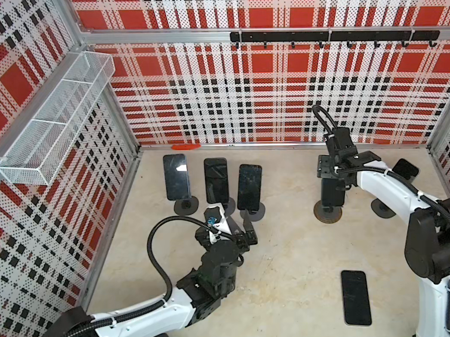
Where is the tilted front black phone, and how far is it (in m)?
(356, 306), 0.843 m
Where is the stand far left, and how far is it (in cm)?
(183, 206), 105.2 cm
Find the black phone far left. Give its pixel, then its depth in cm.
(172, 164), 99.2 cm
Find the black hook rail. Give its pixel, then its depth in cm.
(404, 36), 89.4 cm
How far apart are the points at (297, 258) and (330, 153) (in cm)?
33.9
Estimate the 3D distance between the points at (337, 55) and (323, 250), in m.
0.61
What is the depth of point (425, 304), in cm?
61.3
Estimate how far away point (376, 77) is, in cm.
105.3
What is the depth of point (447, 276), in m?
0.57
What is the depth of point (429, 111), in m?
1.15
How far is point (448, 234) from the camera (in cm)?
57.2
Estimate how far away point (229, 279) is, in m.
0.64
